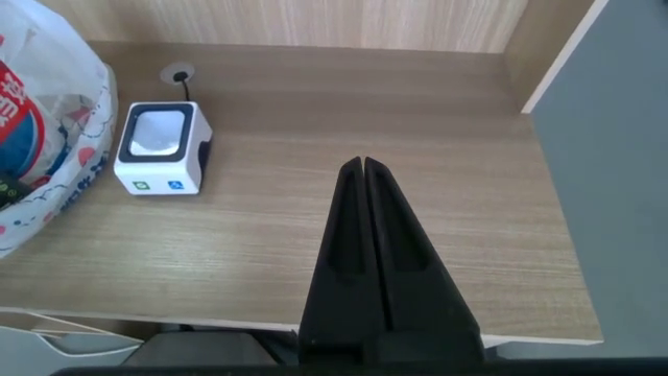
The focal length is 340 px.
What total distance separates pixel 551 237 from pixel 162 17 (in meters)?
0.649

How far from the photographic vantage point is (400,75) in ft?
1.799

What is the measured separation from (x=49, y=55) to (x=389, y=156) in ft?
1.502

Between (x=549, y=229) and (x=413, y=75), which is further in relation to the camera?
(x=413, y=75)

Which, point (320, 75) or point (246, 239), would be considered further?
point (320, 75)

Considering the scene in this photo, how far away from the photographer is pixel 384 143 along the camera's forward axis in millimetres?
473

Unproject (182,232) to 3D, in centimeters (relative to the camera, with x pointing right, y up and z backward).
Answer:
(-17.9, -5.3, -40.0)

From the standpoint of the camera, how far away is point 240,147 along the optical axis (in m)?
0.469

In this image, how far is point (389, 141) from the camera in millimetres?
474

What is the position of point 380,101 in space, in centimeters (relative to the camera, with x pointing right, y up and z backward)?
(7.0, 12.9, -51.7)

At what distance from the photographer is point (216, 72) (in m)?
0.556

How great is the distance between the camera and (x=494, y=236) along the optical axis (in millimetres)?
398

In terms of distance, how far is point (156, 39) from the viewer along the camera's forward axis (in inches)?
23.18

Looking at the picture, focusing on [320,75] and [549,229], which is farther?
[320,75]

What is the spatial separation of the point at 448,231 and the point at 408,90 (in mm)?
241

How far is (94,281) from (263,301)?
18.9 cm

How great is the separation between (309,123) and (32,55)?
1.176ft

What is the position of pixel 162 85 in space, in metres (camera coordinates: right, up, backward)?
(-0.274, 0.163, -0.541)

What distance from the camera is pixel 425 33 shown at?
548 mm

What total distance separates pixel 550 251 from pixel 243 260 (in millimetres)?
349

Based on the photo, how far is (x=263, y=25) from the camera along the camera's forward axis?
55.2cm
